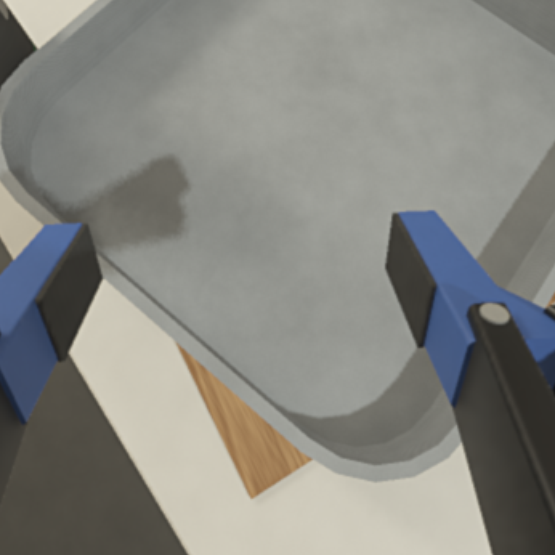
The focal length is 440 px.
Query: Given 20 cm, is the spot at (438, 174) nearer the camera than that? Return a boolean.
Result: false
Query: So is the tray @ (315, 130) further from the camera than 40 cm, would you say? Return a boolean.
Result: false
Query: Is it more than 39 cm from the camera to the spot at (276, 267)? Return a boolean.
Result: false
Query: Measure how far the spot at (440, 512) and the tray @ (315, 130) are from each other. Report lengths in centimetres.
Result: 22.6 cm
Query: In this picture, how far from the camera is the spot at (364, 401)? Report lengths in centimetres.
Result: 25.5 cm
Query: What distance is the spot at (486, 262) from the camera at? Report lengths in centimetres.
Result: 27.1 cm
